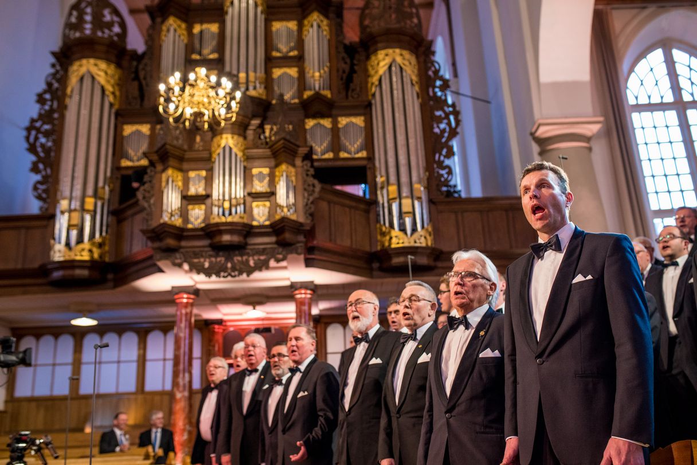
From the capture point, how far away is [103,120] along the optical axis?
10.6 m

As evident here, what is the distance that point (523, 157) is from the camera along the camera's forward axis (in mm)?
10180

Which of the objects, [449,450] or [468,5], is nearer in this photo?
[449,450]

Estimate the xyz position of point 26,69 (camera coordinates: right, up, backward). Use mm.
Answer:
(-5707, 2886, -12359)

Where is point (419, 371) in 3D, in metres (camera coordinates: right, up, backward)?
(0.38, -0.74, -3.71)

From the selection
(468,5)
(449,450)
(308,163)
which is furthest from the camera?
(468,5)

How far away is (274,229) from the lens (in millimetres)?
8352

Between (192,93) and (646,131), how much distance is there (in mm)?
7101

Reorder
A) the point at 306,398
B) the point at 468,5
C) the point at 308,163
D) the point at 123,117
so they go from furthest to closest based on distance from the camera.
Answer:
1. the point at 468,5
2. the point at 123,117
3. the point at 308,163
4. the point at 306,398

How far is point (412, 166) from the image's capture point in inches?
388

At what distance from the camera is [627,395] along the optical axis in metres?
2.15

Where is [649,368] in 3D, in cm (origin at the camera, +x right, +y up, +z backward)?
(94, -42, -218)

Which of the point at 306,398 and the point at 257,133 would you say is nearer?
the point at 306,398

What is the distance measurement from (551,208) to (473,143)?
10088mm

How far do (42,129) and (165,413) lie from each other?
523 cm

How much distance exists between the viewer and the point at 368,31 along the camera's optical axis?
1079cm

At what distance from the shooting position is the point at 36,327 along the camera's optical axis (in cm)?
1233

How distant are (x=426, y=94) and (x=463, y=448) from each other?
8.40m

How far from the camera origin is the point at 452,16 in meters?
13.7

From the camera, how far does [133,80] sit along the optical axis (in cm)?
1123

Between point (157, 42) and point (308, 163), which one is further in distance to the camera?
point (157, 42)

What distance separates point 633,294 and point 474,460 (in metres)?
1.05

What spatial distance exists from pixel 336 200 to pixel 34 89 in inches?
266
